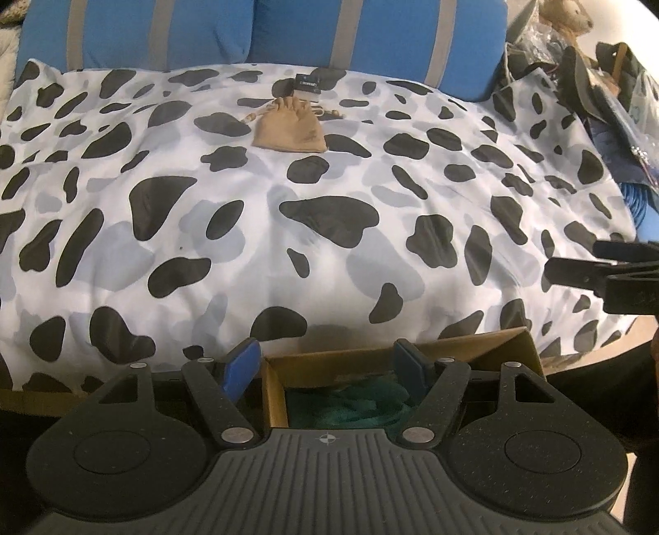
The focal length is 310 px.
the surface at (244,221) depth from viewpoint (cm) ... 29.0
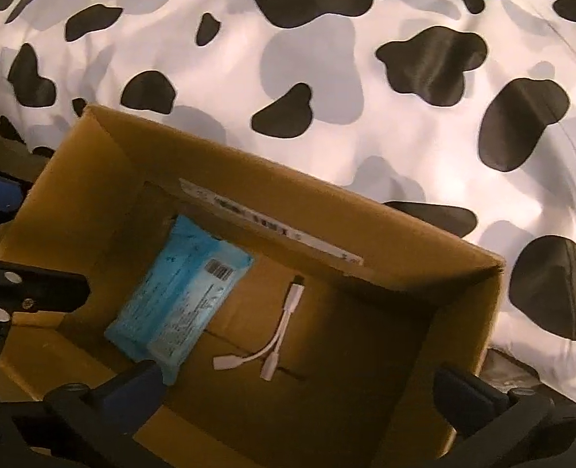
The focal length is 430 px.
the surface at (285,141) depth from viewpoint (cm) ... 25.5
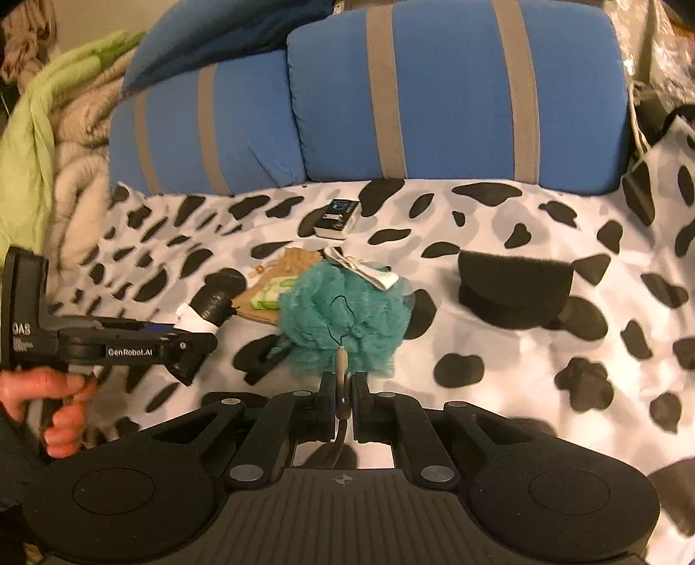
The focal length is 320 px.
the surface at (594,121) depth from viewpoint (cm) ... 31.7
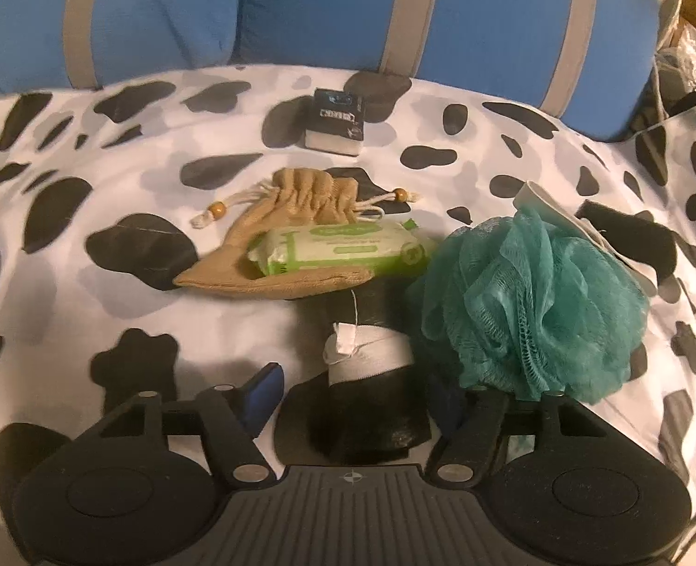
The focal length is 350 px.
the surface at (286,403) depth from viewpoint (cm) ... 16.4
